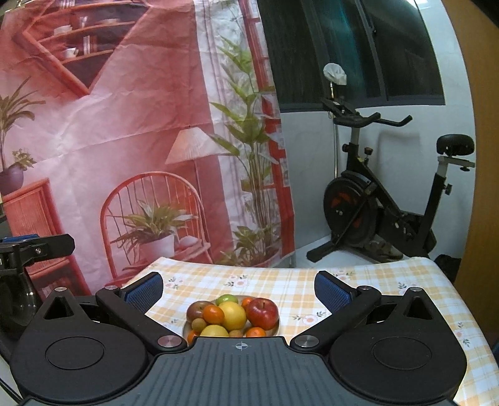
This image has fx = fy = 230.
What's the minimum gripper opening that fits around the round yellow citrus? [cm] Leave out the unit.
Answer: 4.2
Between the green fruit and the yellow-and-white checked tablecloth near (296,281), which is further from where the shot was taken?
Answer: yellow-and-white checked tablecloth
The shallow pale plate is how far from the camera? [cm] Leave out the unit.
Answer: 42.9
